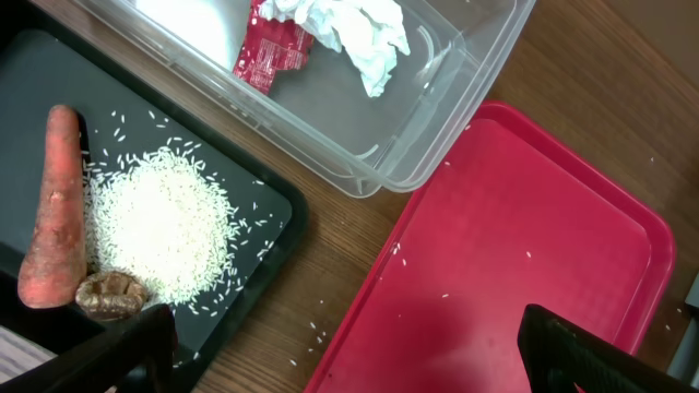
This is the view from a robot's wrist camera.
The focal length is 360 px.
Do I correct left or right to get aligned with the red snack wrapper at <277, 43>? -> left
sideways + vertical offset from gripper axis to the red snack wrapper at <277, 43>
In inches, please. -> left: 2.3 in and up: 2.3 in
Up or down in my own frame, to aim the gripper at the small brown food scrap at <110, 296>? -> down
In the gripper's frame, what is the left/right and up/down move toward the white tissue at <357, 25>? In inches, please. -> right: 0.2 in and up: 2.8 in
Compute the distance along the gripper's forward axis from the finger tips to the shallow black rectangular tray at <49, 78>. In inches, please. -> 8.3 in
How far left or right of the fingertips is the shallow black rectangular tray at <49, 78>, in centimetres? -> left: 23.1 cm
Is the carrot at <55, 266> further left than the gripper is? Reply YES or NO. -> YES
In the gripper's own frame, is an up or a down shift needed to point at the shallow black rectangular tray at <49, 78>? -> up
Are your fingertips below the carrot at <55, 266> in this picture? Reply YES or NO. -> YES
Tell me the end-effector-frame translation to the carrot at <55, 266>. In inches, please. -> left: 7.9 in, down: 3.0 in and forward: 4.9 in
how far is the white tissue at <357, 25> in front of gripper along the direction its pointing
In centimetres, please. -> 25.2 cm
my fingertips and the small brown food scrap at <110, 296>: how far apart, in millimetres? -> 236 mm
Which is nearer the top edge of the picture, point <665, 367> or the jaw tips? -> the jaw tips
